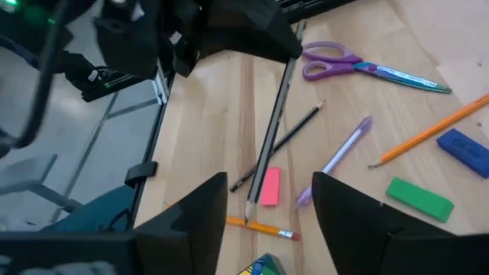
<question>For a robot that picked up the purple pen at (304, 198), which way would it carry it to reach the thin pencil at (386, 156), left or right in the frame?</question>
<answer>Right.</answer>
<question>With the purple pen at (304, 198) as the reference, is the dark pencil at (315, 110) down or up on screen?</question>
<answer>Up.</answer>
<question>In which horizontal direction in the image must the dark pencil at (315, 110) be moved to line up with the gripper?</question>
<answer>Left.</answer>
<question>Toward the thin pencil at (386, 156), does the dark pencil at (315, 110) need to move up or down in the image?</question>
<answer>Down.</answer>
